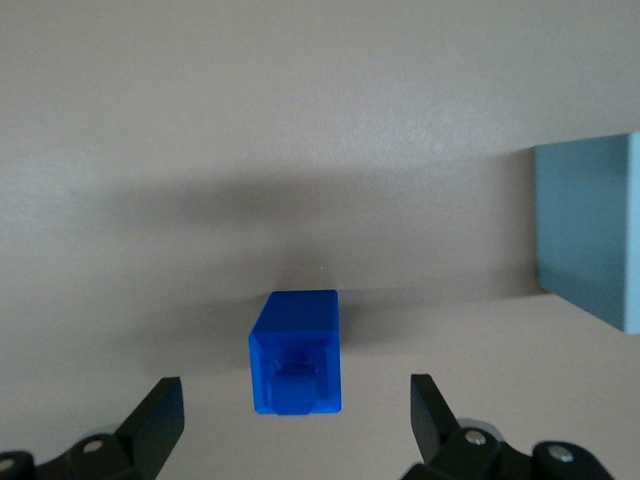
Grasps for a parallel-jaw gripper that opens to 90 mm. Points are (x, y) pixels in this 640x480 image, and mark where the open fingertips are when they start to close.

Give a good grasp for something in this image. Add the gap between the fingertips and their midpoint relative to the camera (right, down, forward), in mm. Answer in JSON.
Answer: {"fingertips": [[235, 357], [361, 356]], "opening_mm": 69, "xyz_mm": [-14, 64, 209]}

